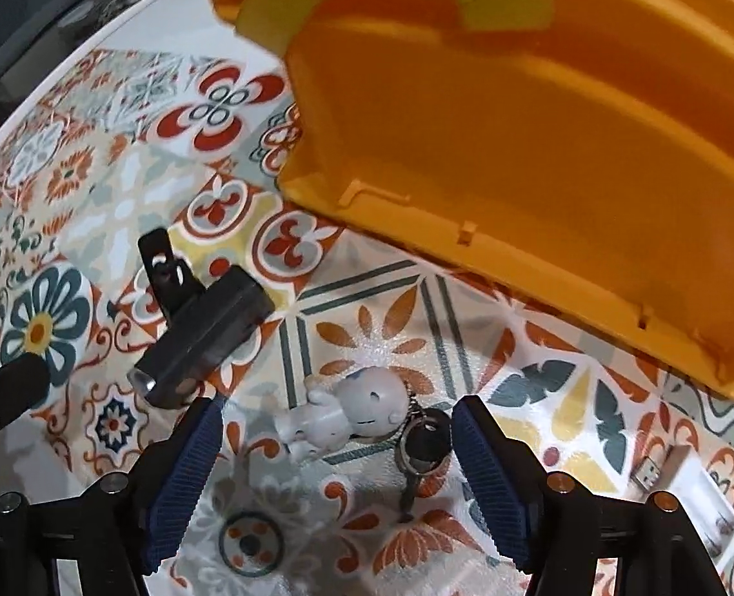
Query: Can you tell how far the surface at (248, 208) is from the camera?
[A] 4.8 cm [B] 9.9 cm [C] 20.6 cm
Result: C
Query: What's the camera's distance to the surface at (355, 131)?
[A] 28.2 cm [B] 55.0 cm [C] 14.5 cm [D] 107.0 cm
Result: C
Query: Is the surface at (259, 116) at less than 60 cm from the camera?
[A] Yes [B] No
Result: A
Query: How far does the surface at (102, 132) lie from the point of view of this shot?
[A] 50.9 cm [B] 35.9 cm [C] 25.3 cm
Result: C
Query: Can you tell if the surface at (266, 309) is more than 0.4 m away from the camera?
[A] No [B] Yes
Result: A
